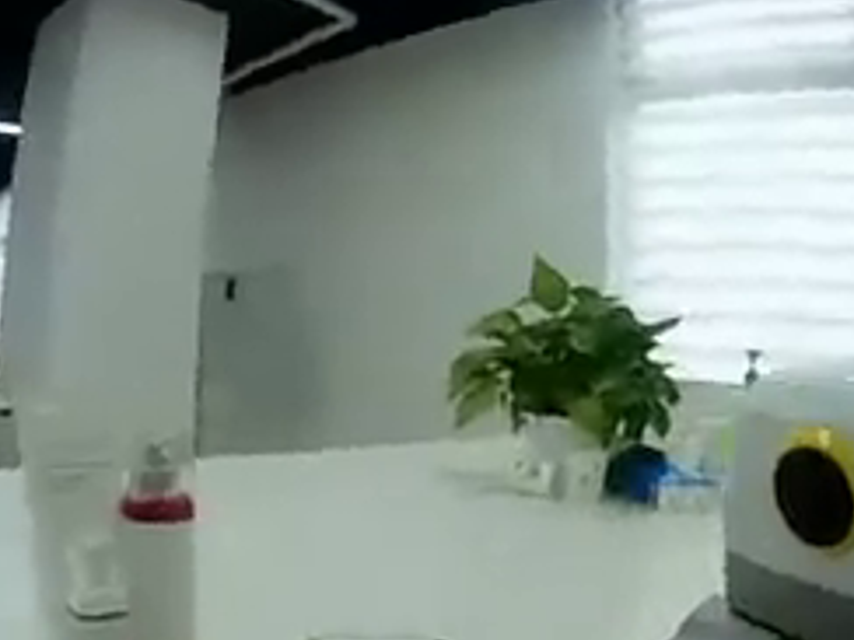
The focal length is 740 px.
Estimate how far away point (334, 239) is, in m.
3.298
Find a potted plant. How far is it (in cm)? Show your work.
Pixel: (568, 361)
Edge pixels: (532, 456), (607, 294)
Size in the image = √((607 - 532)² + (456 - 294)²) = 179 px
Actual size ≈ 28.7 cm
Distance from the camera = focal length × actual size / size in the image = 740 × 28.7 / 179 = 118.6 cm
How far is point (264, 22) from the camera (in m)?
3.254
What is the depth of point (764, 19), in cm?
207.3
